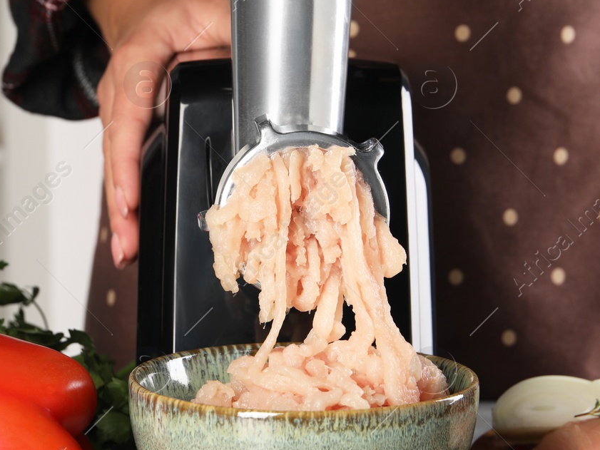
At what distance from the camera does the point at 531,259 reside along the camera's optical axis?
110 centimetres

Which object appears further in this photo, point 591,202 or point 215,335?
point 591,202

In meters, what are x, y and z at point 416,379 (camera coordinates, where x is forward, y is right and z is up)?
(0.65, 0.07, -0.10)

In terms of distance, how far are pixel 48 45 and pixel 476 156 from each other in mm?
470

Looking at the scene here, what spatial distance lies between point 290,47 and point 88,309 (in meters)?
0.71

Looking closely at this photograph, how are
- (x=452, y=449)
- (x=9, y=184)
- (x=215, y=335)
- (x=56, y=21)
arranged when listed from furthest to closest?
1. (x=9, y=184)
2. (x=56, y=21)
3. (x=215, y=335)
4. (x=452, y=449)

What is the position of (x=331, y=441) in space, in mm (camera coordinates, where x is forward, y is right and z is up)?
(556, 17, -119)

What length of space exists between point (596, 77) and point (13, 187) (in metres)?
1.20

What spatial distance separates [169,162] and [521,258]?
0.49m

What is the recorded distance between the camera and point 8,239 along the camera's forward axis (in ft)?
6.73

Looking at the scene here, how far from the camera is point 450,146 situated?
109 cm

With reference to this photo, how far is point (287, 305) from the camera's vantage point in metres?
0.68

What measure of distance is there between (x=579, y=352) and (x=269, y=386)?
0.59m

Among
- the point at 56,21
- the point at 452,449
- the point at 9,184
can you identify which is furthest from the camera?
the point at 9,184

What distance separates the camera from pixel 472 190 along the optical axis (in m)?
1.09

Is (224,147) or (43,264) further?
(43,264)

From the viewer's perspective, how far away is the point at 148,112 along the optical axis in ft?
3.00

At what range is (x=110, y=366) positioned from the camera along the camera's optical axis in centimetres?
82

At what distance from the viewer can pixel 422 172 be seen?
80 centimetres

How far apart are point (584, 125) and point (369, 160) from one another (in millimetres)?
526

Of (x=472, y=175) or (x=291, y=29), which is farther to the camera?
(x=472, y=175)

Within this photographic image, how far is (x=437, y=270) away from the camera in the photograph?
3.64ft

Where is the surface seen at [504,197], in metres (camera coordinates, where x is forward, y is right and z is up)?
(1.10, 0.22, 0.03)
